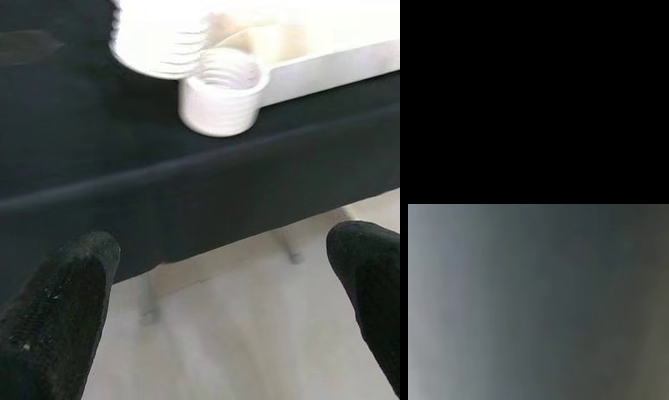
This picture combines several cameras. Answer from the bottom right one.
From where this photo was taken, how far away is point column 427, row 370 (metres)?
Around 0.070 m.

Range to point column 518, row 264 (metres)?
Around 0.061 m.

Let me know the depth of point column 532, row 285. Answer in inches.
Around 2.4 in.

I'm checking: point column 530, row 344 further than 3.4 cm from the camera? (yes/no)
Yes.

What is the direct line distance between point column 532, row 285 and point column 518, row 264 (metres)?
Around 0.004 m.

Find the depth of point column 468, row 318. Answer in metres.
Around 0.065 m.

